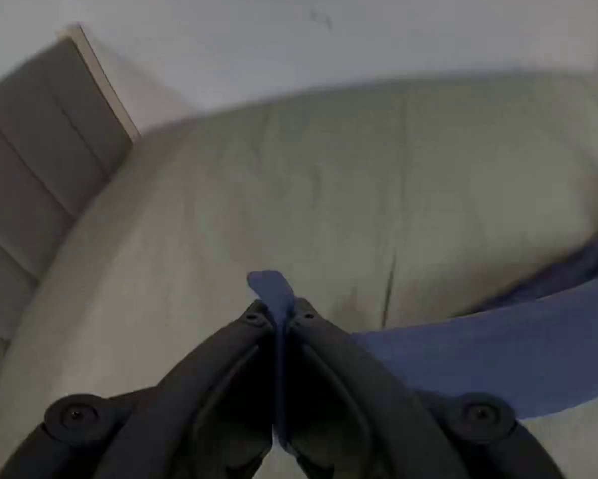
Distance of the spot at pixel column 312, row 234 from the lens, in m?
Depth: 0.341m.
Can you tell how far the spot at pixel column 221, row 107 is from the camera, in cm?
It's roughly 65.0cm from the lens.
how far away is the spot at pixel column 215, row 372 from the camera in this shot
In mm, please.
Somewhere near 71mm.
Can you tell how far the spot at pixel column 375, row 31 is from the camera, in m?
It's roughly 0.475m from the lens.
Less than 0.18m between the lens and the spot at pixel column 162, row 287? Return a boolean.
false
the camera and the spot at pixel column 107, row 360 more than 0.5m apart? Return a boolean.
false
